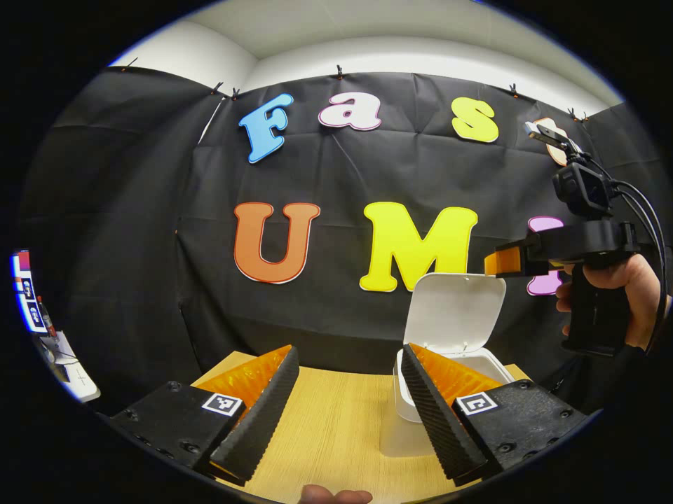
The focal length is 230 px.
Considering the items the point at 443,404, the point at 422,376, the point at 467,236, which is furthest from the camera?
the point at 467,236

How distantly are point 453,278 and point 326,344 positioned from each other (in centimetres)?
47.9

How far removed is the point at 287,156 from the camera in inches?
26.20

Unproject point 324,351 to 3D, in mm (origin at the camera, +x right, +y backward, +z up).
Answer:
(-45, -656, -363)

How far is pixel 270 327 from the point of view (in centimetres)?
67.4

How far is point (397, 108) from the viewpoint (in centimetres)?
60.5

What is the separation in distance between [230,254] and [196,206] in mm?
256

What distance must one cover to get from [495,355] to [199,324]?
43.08 inches

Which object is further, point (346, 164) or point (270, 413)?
point (346, 164)

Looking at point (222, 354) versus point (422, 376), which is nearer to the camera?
point (422, 376)

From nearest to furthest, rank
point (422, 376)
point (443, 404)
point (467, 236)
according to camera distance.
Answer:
point (443, 404)
point (422, 376)
point (467, 236)

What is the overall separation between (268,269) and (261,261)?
36mm

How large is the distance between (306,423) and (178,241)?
0.791 meters

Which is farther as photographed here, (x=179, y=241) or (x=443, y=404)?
(x=179, y=241)

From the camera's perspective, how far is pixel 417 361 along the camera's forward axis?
110mm

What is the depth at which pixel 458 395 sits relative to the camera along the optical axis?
0.070 meters

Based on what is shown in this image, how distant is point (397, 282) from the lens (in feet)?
2.000

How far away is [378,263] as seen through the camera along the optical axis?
0.618 meters

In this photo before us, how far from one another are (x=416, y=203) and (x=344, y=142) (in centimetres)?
31.6

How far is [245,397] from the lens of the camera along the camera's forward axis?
7.5cm

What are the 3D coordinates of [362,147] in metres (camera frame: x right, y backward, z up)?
(0.076, -0.632, 0.374)

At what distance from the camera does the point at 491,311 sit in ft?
1.085

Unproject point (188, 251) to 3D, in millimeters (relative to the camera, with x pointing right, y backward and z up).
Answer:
(-549, -700, 5)
